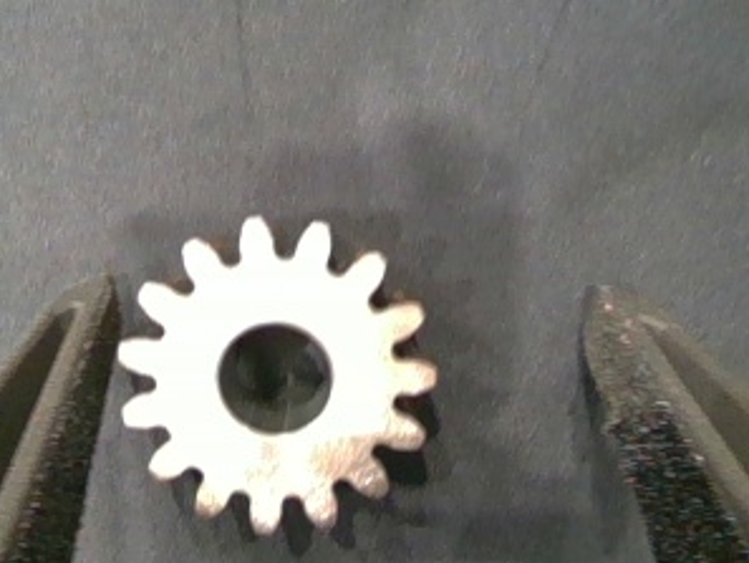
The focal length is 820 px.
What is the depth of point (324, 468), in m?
0.115
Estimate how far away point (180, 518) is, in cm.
14.0
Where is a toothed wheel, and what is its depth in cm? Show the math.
Position in the image: (281, 374)
Edges: (266, 222), (288, 499)
Apparent size = √((288 - 266)² + (499 - 222)²) = 278 px
Physical size ≈ 3.9 cm
Depth = focal length · physical size / apparent size = 820 · 3.9 / 278 = 11.5 cm
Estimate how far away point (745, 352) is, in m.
0.133
